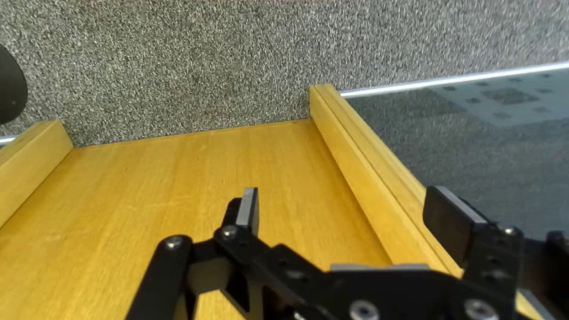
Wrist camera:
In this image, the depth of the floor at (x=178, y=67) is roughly 104.6cm.
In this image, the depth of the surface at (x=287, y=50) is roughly 106.1cm.
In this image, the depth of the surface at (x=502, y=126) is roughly 93.3cm.
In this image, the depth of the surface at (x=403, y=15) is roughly 105.0cm.
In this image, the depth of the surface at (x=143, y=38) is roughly 98.6cm.
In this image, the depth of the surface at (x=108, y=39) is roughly 97.5cm.
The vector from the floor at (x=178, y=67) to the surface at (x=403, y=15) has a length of 79.7cm.
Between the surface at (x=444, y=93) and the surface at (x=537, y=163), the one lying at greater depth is the surface at (x=444, y=93).
